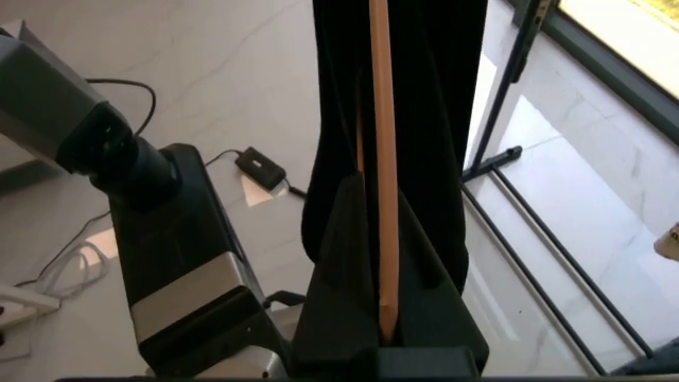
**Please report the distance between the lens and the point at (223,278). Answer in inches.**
17

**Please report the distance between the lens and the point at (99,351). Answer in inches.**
48

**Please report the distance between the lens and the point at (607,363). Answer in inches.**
41

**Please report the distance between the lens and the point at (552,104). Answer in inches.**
57

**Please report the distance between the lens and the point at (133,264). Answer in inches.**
18

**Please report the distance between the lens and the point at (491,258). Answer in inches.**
49

